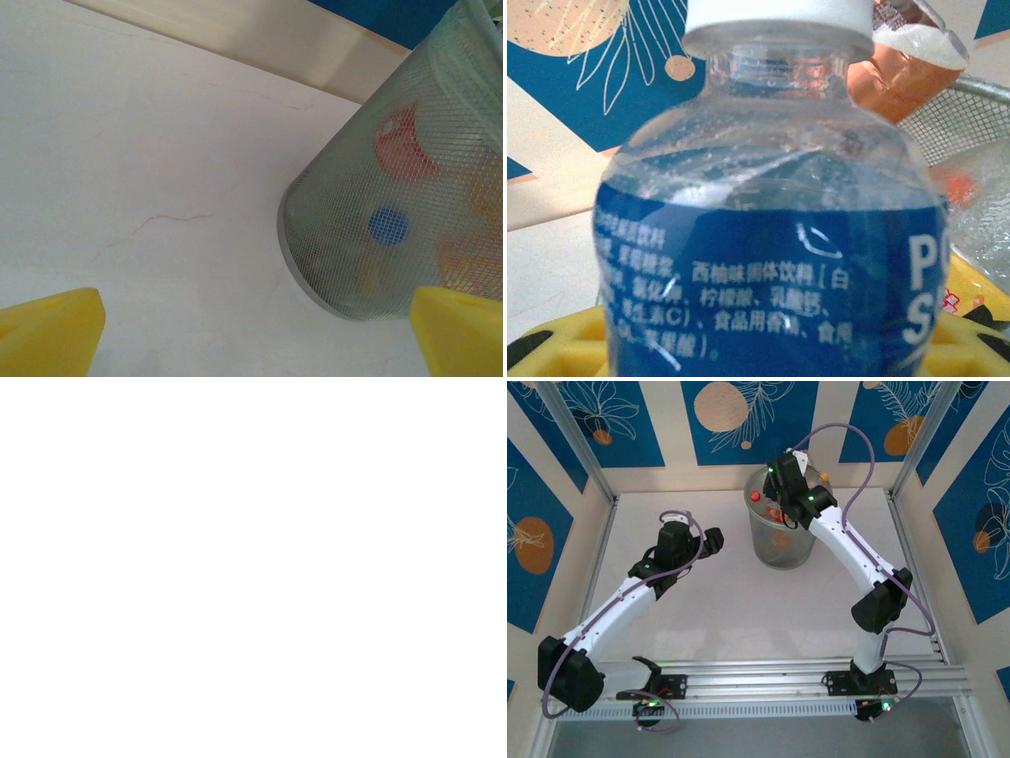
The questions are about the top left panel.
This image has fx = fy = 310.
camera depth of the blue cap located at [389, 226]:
240 millimetres.
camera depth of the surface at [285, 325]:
333 millimetres.
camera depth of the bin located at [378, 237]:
250 millimetres.
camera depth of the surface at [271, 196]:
407 millimetres.
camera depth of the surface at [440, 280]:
220 millimetres.
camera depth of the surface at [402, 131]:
228 millimetres.
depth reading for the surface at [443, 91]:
195 millimetres.
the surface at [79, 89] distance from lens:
360 millimetres.
